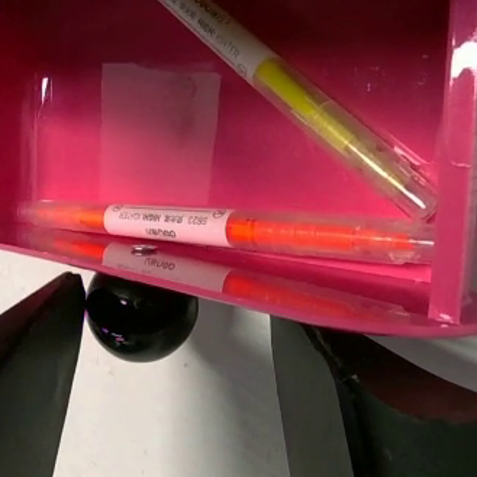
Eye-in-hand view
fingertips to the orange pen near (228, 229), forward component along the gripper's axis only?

~0.4 in.

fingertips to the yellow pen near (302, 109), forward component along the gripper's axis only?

~1.0 in.

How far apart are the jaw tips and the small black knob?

~0.5 in.

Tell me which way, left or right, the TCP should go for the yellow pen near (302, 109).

Right.

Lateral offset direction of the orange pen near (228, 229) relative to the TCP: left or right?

Right.

